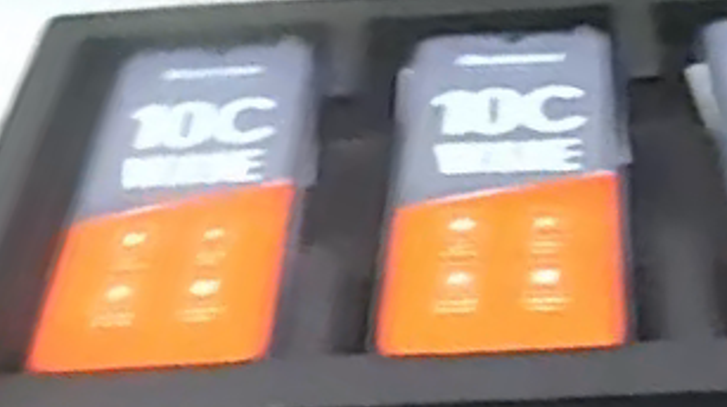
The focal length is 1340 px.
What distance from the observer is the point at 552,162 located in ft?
1.547

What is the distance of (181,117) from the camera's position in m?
0.517

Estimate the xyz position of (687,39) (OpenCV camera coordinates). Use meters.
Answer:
(0.128, -0.065, 0.519)

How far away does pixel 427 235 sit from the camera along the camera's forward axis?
1.480 ft

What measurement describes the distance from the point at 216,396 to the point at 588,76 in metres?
0.193

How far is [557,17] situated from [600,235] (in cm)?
12.6

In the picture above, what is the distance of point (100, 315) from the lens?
1.454ft

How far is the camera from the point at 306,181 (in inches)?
19.09

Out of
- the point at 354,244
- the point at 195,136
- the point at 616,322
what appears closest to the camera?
the point at 616,322

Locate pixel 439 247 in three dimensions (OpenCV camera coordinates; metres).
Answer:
(0.025, 0.015, 0.445)

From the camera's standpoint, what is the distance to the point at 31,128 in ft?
1.695

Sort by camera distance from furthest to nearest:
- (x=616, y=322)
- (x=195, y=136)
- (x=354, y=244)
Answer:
(x=195, y=136) > (x=354, y=244) > (x=616, y=322)

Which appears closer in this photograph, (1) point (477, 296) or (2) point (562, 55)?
(1) point (477, 296)

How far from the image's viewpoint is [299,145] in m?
0.498

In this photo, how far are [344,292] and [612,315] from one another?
86 millimetres

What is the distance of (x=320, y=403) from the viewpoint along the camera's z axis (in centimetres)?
39.5

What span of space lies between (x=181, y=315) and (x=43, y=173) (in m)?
0.095

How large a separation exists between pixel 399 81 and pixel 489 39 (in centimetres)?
4.2

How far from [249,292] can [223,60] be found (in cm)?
13.0

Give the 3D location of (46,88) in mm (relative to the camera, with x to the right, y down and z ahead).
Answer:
(-123, -45, 532)

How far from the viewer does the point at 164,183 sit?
489mm

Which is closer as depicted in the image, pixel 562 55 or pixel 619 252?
pixel 619 252
